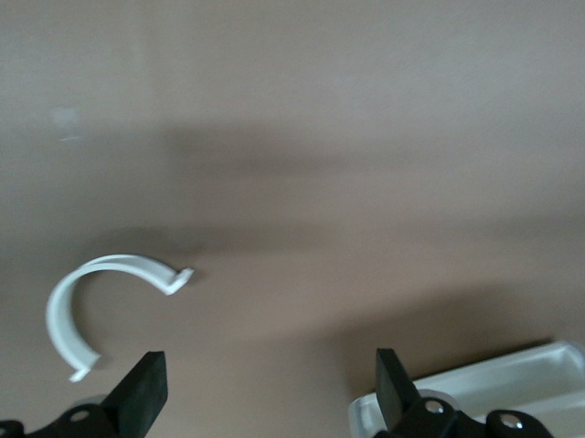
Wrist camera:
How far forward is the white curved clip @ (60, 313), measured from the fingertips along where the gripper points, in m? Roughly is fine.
Along where the gripper points, the separation between its tips and the white curved clip @ (60, 313) is 0.23 meters.
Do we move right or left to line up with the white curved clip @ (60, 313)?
To line up with the white curved clip @ (60, 313), the gripper must shift left.
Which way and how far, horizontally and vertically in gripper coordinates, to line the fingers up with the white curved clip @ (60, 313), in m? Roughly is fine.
In the tool frame, pointing the fingers straight at the white curved clip @ (60, 313) calls for a shift of 0.26 meters left and 0.06 meters down.
